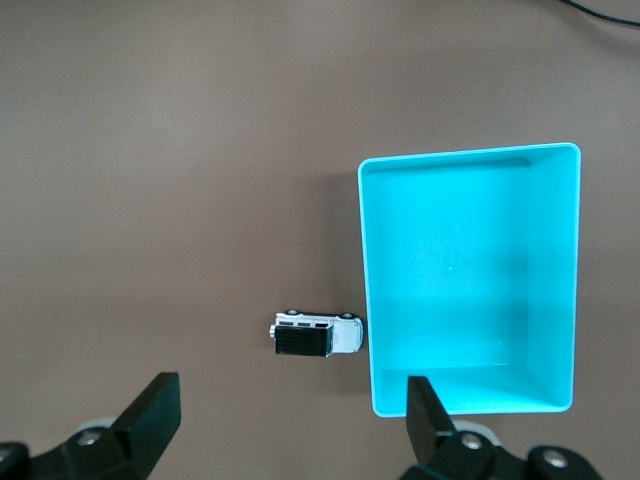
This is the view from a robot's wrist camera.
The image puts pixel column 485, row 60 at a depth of 0.501 m.
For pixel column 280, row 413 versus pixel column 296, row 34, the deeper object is pixel column 280, row 413.
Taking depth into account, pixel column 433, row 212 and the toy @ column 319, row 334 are 0.230 m apart.
